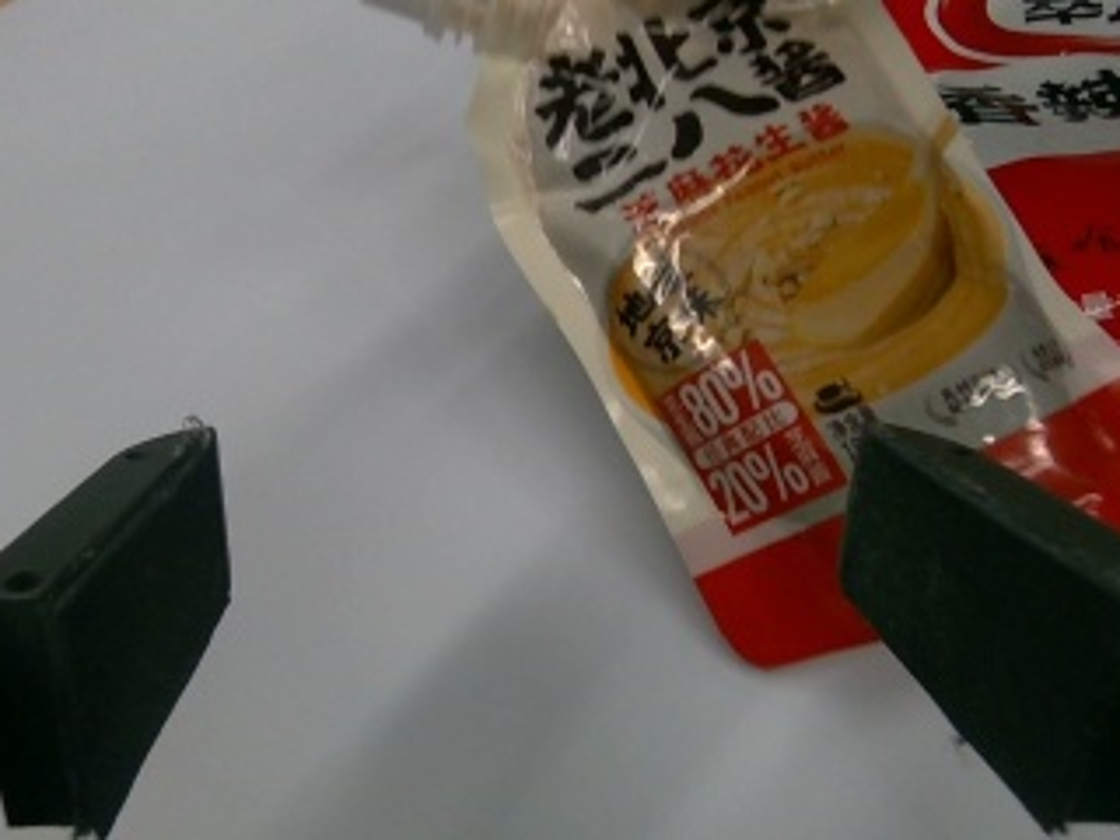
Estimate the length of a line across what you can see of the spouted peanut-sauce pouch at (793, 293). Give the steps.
Actual size ≈ 8.0 cm
Opposite edges: (602, 400), (988, 186)
Size in the image = √((988 − 602)² + (400 − 186)²) = 441 px
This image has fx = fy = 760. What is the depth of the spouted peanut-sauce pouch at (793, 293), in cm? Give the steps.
Depth = focal length × actual size / size in the image = 760 × 8.0 / 441 = 13.8 cm
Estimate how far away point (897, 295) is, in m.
0.137
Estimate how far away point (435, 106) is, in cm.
25.5
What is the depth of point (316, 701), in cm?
15.1
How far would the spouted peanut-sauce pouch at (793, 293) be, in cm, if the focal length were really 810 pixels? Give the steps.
Depth = focal length × actual size / size in the image = 810 × 8.0 / 441 = 14.7 cm
